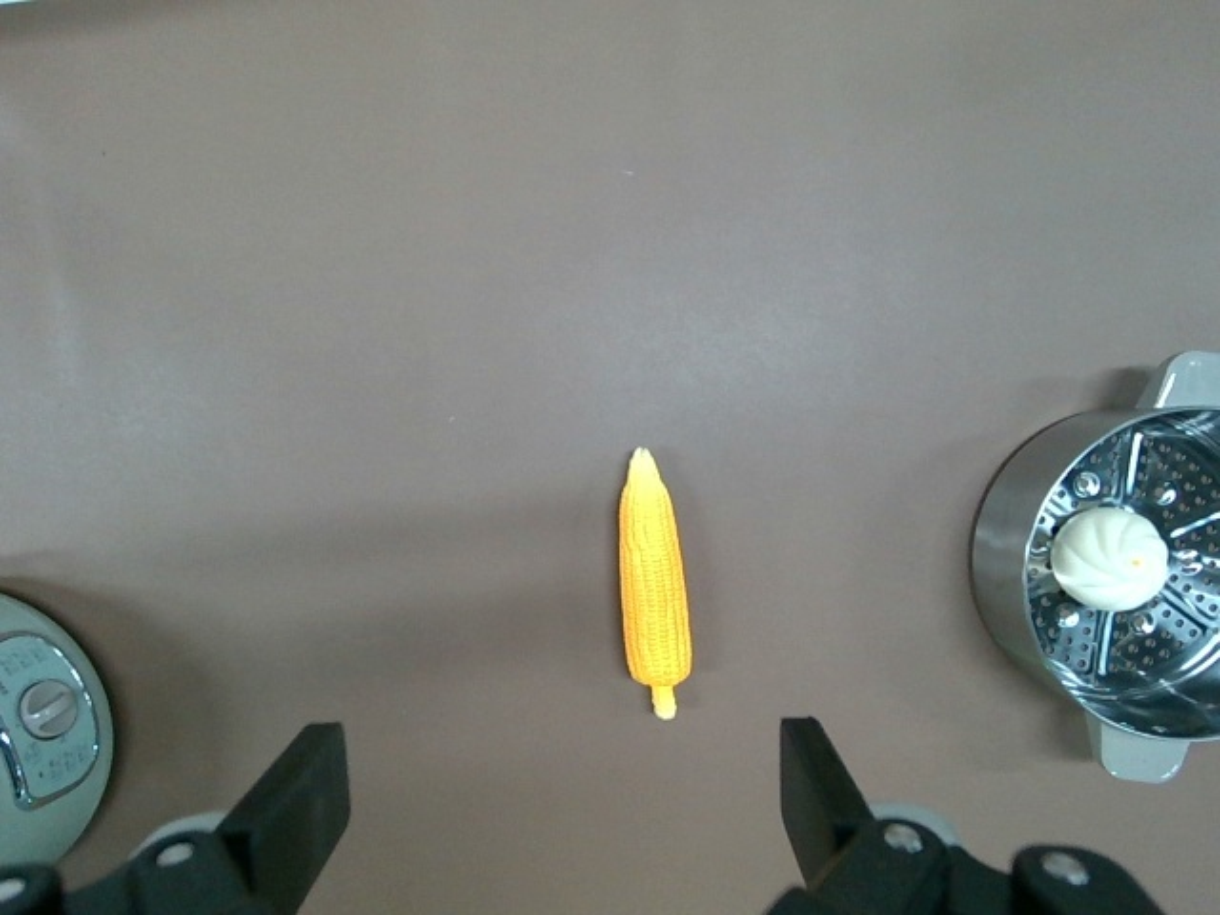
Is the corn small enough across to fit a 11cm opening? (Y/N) Y.
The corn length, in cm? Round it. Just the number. 21
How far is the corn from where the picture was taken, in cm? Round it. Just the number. 55
